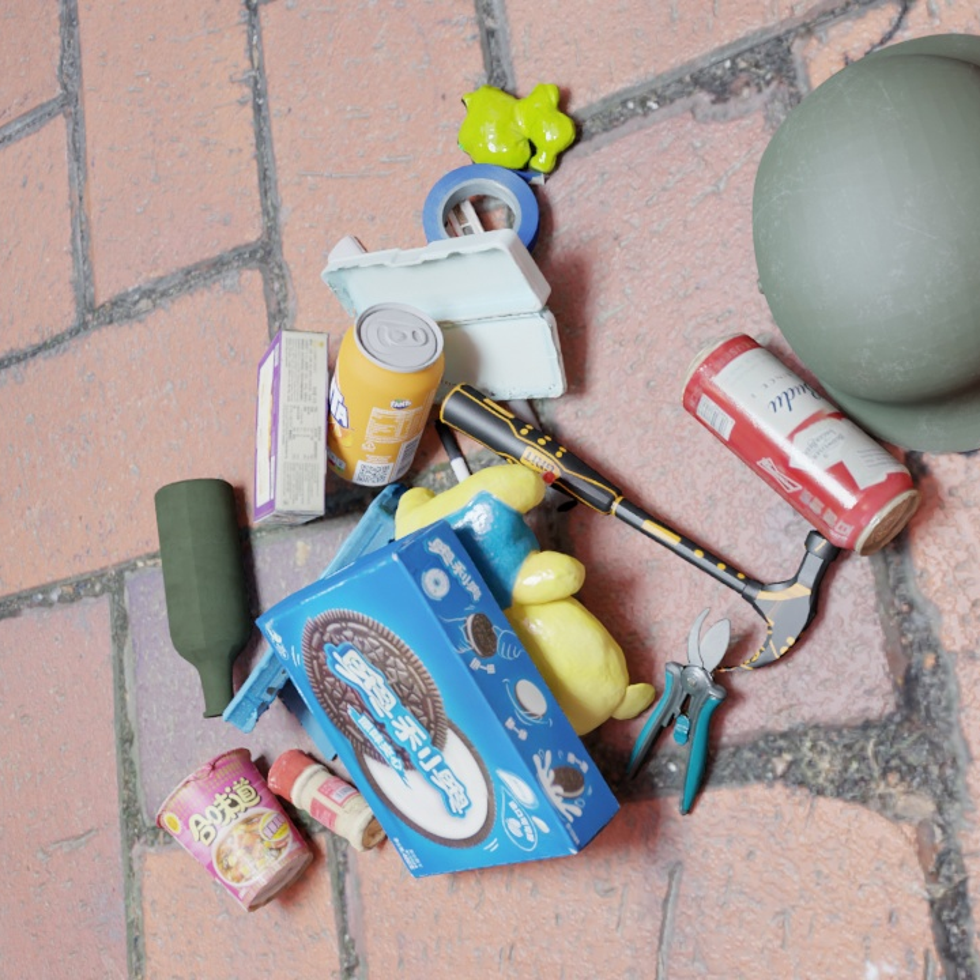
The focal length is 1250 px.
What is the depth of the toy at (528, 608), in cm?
89.9
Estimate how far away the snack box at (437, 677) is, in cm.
88.9
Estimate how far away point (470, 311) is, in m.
0.946
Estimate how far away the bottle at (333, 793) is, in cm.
102.9
